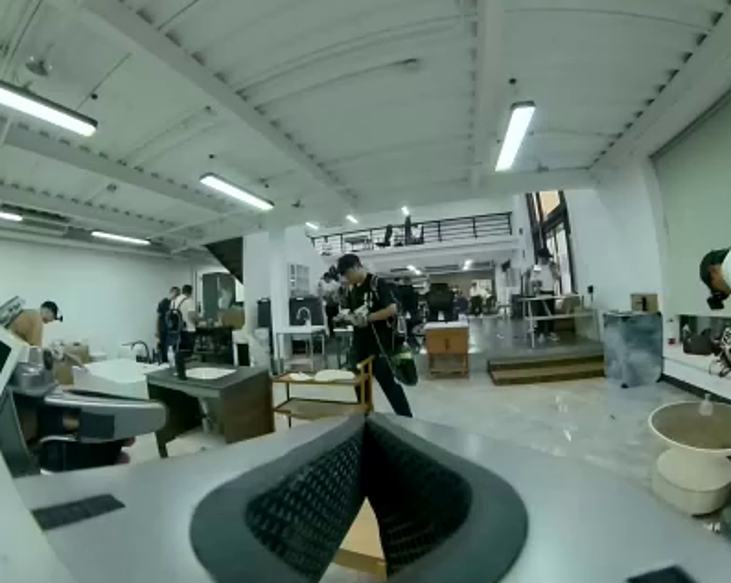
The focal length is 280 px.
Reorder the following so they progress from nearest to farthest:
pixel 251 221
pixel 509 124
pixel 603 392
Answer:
pixel 509 124 → pixel 603 392 → pixel 251 221

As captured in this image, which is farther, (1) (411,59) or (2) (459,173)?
(2) (459,173)

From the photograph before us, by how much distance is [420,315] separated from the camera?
488.9 cm

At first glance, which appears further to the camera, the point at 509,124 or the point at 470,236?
the point at 470,236

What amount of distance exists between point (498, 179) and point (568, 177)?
3.381 ft

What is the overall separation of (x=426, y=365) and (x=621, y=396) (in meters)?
2.513

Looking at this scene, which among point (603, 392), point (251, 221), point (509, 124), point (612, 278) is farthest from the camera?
point (251, 221)

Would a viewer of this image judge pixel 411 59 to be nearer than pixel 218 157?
Yes

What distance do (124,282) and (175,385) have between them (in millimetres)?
4390

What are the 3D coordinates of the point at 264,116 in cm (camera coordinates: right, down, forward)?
(-89.6, -152.7, 211.2)

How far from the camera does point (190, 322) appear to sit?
14.129 feet

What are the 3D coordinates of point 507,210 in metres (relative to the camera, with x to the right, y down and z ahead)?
(2.756, -1.567, 4.914)

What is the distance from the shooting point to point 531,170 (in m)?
3.272

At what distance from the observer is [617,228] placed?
2.772 m

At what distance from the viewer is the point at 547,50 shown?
1.359m

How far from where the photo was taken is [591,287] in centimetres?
329.0

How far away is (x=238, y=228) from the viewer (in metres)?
4.542

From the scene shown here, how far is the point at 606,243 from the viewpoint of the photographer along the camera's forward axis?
3.061 meters

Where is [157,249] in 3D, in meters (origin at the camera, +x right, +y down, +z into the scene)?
(-4.032, -0.790, 4.642)

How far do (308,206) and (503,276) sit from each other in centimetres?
379.8

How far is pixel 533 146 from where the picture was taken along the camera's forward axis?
8.738 feet

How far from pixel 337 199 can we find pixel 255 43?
8.578 ft

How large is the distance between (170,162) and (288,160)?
1416mm
